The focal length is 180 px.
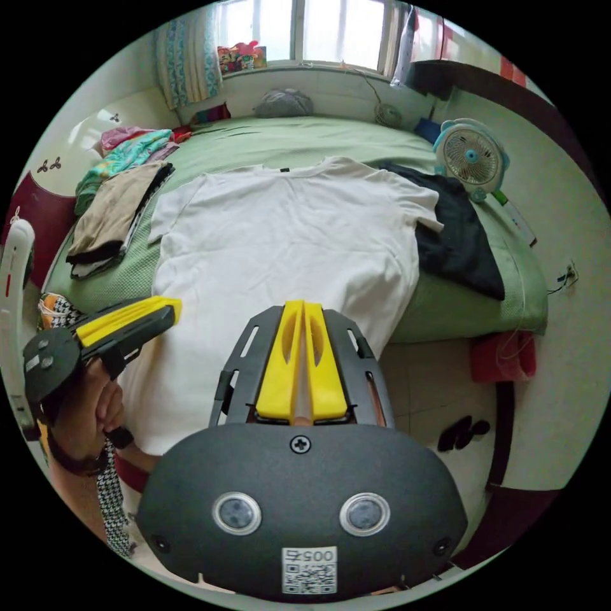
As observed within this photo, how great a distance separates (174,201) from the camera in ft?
1.04

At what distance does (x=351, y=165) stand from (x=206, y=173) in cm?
38.4

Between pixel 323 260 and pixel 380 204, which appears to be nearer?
pixel 323 260

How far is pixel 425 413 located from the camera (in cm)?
57.4

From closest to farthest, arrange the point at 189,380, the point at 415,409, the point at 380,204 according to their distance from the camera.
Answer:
1. the point at 189,380
2. the point at 380,204
3. the point at 415,409

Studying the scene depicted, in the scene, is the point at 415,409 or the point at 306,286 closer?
the point at 306,286

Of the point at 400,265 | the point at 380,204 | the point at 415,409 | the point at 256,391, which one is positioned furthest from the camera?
the point at 415,409

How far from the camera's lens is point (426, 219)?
25.9 cm

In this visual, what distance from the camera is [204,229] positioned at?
28.5 cm

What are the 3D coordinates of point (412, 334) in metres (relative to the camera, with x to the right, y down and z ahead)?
(0.190, 0.045, 0.283)

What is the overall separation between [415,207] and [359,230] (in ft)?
0.48

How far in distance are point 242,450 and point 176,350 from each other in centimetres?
21.8

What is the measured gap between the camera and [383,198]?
1.027ft

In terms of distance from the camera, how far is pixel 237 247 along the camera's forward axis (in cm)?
26.5

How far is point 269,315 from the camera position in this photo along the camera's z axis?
103mm

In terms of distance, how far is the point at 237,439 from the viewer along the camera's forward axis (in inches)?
1.73

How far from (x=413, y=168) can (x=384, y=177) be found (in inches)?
9.19

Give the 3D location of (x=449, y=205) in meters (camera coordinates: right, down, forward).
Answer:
(0.357, -0.257, 0.312)

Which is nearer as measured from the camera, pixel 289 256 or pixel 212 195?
pixel 289 256

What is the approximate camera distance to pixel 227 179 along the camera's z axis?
34.8 cm

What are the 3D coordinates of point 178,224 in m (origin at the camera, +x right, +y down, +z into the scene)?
(-0.269, -0.176, 0.290)

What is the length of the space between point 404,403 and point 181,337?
2.507ft

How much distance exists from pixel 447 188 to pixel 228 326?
0.63m
